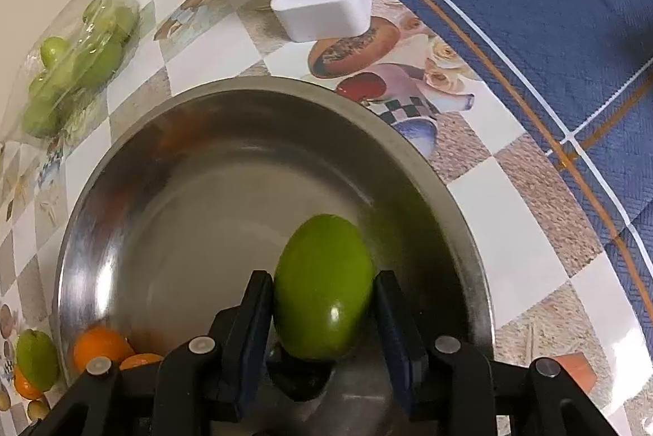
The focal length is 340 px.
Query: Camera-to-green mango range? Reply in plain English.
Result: 10.8 centimetres from the camera.
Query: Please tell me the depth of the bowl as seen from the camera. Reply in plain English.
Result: I'd estimate 14.5 centimetres.
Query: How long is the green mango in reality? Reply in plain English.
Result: 5.2 centimetres.
